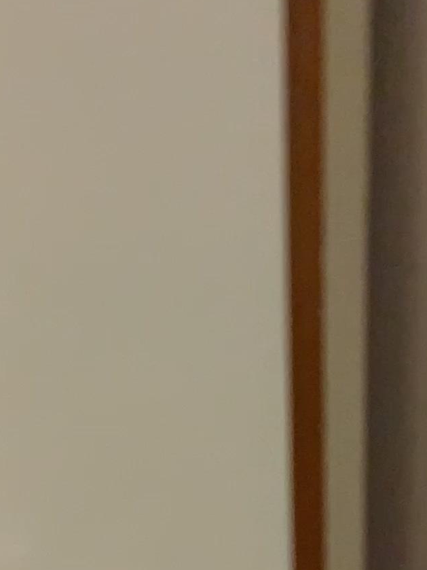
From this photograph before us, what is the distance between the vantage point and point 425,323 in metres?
0.60

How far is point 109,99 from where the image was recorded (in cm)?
43

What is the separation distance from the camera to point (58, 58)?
43 centimetres

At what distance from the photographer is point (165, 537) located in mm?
471

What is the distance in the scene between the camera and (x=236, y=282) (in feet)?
1.48

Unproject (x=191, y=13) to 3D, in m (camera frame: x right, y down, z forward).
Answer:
(-0.01, -0.10, 0.43)

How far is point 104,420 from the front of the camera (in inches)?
18.0

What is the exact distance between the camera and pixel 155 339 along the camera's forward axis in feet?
1.48

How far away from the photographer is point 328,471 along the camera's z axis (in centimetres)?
73

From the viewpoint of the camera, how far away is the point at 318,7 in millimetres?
526
